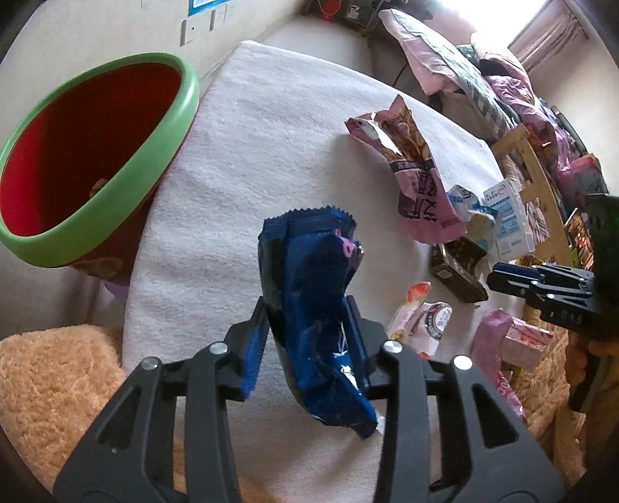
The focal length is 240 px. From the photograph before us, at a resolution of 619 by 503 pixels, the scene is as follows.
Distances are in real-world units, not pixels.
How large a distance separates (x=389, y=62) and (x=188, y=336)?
4.544 feet

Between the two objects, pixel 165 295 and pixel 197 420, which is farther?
pixel 165 295

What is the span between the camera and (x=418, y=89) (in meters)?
0.601

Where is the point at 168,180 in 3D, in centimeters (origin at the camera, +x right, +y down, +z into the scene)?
(-10.3, -4.7, 14.9)

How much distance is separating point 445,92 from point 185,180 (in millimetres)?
694

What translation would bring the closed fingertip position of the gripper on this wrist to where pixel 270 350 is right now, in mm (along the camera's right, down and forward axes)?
(-23, 31, 5)

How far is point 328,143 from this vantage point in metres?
0.212

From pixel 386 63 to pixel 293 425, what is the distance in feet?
4.723

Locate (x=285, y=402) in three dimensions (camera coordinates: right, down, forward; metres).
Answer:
(-0.015, 0.100, 0.125)

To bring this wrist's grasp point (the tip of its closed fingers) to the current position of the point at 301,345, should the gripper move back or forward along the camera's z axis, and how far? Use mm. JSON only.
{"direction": "back", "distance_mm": 38}

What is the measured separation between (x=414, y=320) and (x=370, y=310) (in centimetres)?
3.5

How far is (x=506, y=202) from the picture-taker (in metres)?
0.246

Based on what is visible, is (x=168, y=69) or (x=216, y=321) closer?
(x=216, y=321)

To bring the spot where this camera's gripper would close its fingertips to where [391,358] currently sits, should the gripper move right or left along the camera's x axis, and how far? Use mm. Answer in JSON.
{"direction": "right", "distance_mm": 28}

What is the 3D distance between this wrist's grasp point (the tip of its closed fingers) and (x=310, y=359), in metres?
0.041

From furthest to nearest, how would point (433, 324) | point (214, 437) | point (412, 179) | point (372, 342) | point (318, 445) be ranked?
point (412, 179) → point (433, 324) → point (318, 445) → point (372, 342) → point (214, 437)

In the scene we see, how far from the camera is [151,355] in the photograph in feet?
0.358

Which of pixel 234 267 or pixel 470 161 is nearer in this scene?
pixel 234 267

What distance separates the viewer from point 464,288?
19.0 centimetres

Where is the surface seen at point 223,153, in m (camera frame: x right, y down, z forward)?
(-0.068, -0.072, 0.172)

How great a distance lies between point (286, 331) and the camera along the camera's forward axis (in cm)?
9.5

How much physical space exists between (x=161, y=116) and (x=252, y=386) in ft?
0.894

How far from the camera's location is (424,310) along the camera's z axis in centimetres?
16.1

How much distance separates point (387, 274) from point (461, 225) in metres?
0.079

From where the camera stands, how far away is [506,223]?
9.68 inches

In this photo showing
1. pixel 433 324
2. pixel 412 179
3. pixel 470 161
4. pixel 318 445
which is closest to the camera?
pixel 318 445

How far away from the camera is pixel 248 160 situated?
0.581 feet
